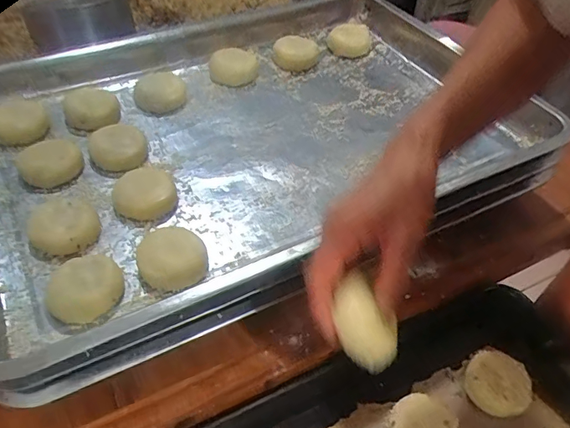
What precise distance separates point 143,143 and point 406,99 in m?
0.335

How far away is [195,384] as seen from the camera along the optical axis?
389 mm

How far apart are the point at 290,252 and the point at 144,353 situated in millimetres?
139

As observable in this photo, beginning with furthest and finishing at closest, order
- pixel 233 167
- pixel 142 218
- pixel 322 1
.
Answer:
1. pixel 322 1
2. pixel 233 167
3. pixel 142 218

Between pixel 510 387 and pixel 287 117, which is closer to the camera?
pixel 510 387

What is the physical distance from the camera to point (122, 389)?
1.242 feet

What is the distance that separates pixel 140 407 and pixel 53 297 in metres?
0.113

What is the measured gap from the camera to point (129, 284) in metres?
0.397

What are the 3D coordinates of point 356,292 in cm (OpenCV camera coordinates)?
(4.5, 5.0, 30.3)

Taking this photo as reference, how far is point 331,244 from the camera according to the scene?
1.014ft

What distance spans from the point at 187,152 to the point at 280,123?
0.118 m

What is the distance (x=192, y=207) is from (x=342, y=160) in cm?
17.2

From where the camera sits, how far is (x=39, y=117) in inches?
20.92

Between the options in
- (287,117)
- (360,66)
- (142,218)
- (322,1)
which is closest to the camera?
(142,218)

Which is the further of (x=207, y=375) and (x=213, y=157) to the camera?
(x=213, y=157)

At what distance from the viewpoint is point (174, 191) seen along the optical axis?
0.469 meters

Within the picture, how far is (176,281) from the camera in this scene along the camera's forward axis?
15.42 inches

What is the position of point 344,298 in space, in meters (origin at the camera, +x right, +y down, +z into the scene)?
(0.038, 0.054, 0.301)

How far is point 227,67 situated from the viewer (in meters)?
0.644

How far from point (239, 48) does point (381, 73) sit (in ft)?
0.663

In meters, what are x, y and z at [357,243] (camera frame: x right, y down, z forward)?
(0.046, 0.019, 0.304)

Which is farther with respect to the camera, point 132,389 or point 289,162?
point 289,162

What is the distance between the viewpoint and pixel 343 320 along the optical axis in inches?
11.79
